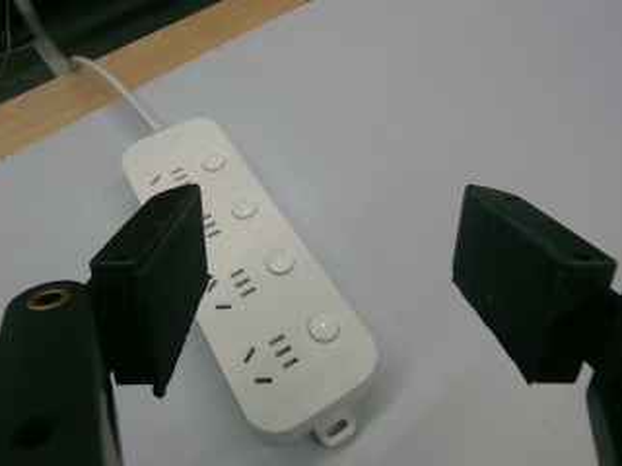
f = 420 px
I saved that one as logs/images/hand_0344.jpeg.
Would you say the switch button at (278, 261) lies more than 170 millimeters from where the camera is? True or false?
True
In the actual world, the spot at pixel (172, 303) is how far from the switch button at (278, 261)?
Approximately 132 millimeters
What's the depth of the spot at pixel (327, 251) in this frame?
Approximately 260 millimeters
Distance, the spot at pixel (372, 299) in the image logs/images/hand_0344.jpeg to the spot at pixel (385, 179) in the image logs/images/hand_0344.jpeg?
Approximately 91 millimeters
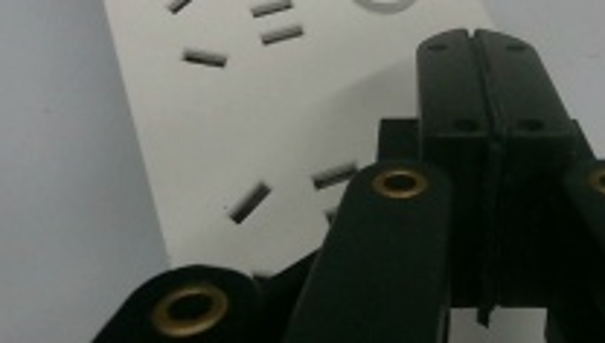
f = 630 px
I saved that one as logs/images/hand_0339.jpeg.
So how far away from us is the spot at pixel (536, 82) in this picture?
Approximately 86 millimeters
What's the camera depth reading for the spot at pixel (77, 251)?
Approximately 135 millimeters
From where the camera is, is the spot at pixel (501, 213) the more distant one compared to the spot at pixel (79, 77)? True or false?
False
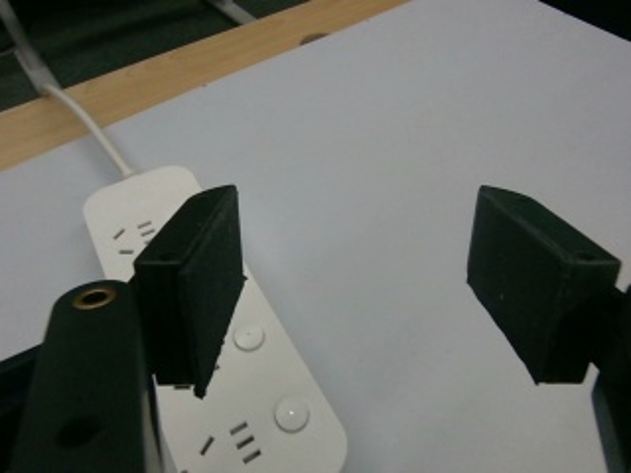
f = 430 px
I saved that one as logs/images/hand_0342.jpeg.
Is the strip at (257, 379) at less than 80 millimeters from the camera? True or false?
False
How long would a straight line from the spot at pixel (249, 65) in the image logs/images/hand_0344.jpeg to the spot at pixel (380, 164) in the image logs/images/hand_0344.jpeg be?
Approximately 158 millimeters
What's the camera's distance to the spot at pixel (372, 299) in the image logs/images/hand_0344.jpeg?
Approximately 241 millimeters
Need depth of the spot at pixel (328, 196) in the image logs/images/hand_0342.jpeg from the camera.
Approximately 304 millimeters
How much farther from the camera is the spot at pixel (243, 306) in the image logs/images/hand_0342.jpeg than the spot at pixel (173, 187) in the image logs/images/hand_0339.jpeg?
109 millimeters
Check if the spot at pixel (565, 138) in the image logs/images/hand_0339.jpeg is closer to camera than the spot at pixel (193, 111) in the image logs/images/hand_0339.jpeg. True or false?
True
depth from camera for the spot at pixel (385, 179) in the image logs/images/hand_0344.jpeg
Approximately 290 millimeters
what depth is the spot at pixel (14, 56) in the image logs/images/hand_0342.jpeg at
Approximately 1691 millimeters
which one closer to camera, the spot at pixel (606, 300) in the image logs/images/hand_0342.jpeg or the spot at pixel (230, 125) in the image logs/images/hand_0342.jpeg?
The spot at pixel (606, 300) in the image logs/images/hand_0342.jpeg
